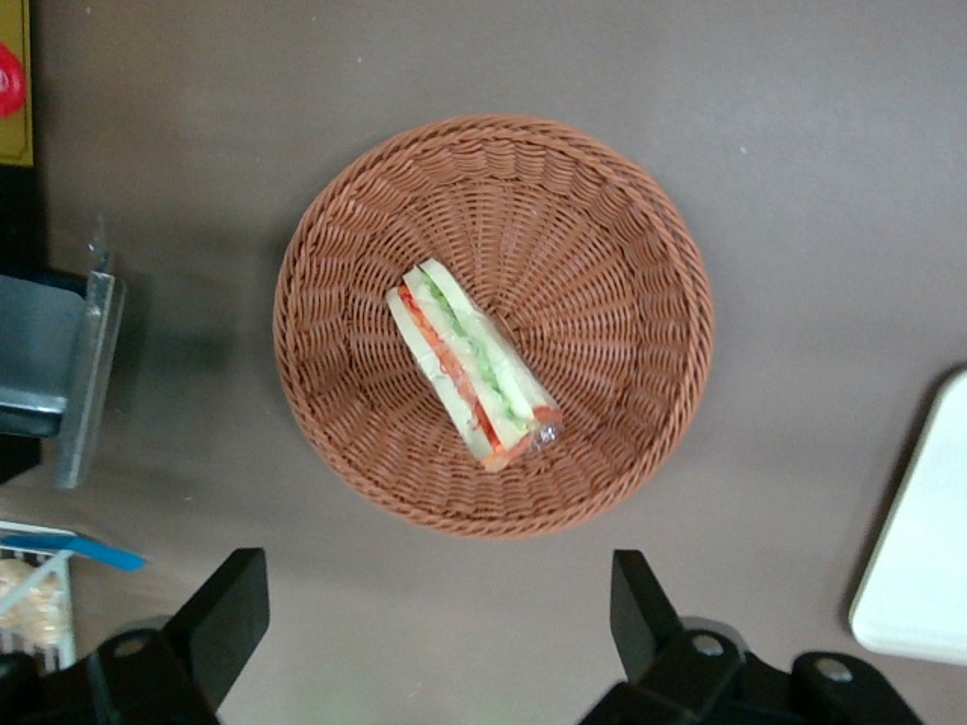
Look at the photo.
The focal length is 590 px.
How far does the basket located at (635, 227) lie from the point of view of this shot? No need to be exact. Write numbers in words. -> Three hundred eighty millimetres.
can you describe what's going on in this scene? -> a round brown wicker basket sits on a plain grey surface with a wrapped sandwich inside it. two black gripper fingers reach in from the bottom edge. parts of other things show at the sides, including a white rounded-corner object on the right and a white container with a blue strip on the left.
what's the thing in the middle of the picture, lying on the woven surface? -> a wrapped sandwich
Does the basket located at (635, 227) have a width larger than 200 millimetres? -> Yes.
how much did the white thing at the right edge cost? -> there's no way to tell its price from the photo.
